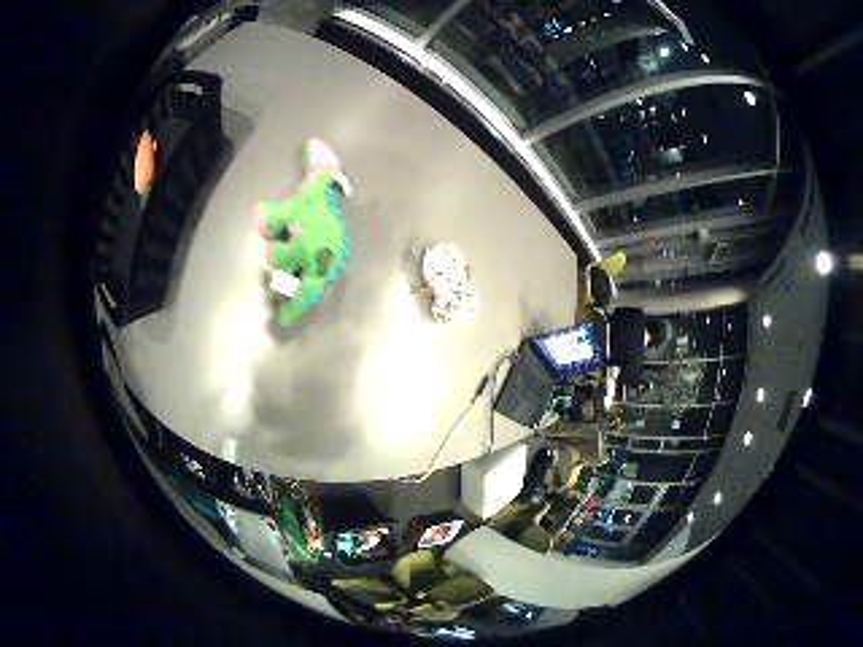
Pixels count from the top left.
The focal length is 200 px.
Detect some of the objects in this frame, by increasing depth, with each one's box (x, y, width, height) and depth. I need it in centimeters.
green dinosaur plush toy: [256, 137, 95, 189]; 23.3 cm
computer monitor: [531, 321, 73, 59]; 65.0 cm

